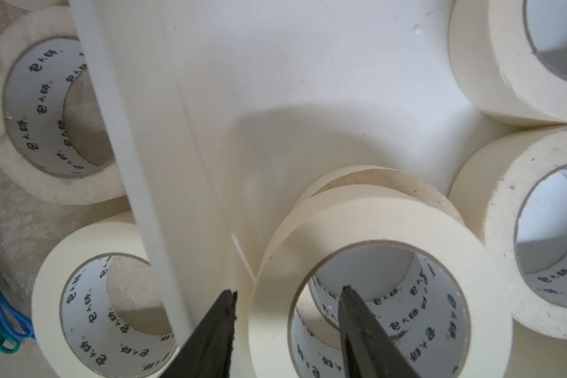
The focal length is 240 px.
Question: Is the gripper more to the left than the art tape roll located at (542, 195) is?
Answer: Yes

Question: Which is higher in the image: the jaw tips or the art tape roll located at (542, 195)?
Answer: The art tape roll located at (542, 195)

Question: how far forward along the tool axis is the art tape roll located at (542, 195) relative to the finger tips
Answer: 0.082 m

